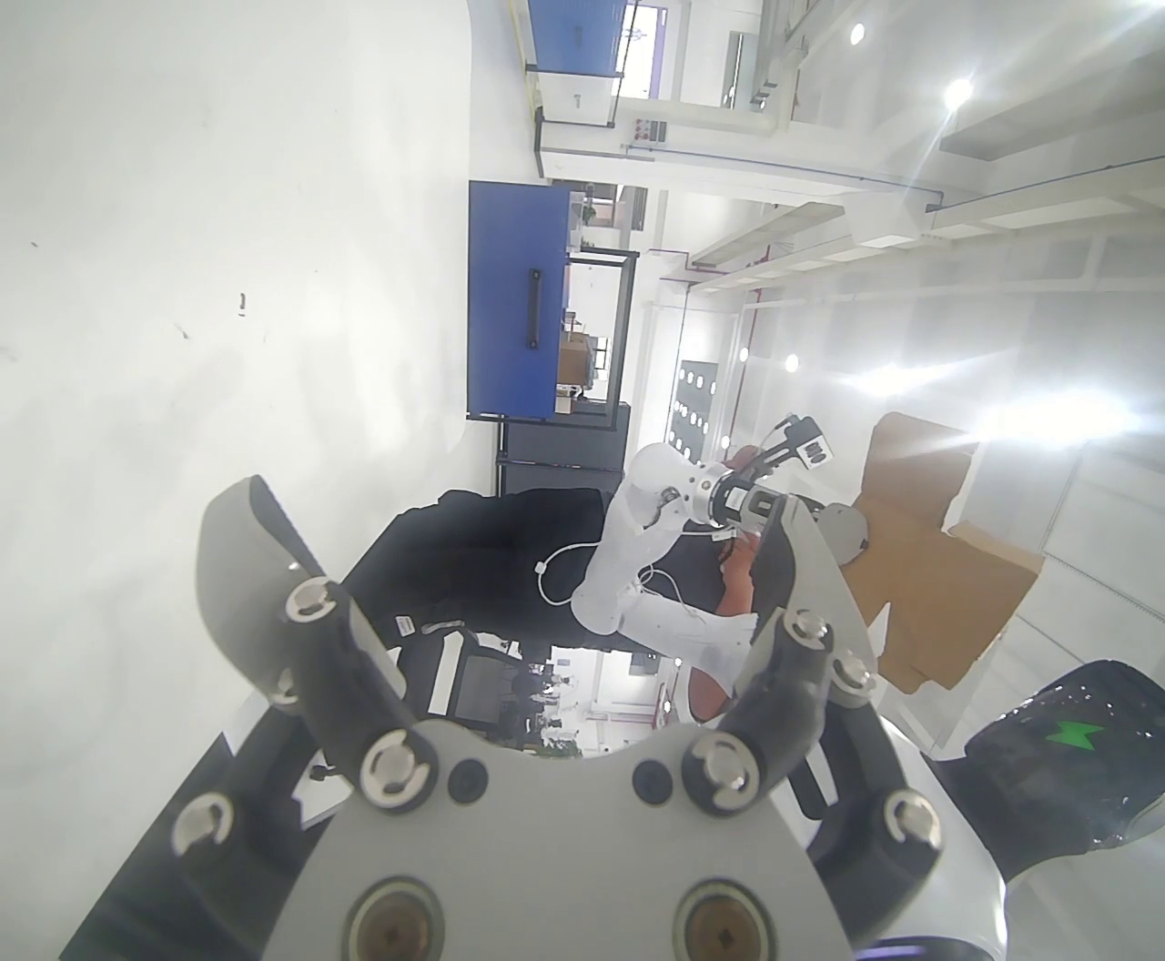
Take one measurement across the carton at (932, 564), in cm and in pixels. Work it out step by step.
Real size ≈ 19.1 cm
Endpoints: (869, 450), (982, 653)
Size in the image = √((982 − 869)² + (653 − 450)²) = 232 px
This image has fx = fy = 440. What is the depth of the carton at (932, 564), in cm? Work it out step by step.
Depth = focal length × real size / size in the image = 440 × 19.1 / 232 = 36.2 cm
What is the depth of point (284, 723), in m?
0.077
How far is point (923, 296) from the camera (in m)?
4.873
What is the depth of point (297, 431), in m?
0.272
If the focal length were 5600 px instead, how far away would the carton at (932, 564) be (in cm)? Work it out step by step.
Depth = focal length × real size / size in the image = 5600 × 19.1 / 232 = 461.0 cm
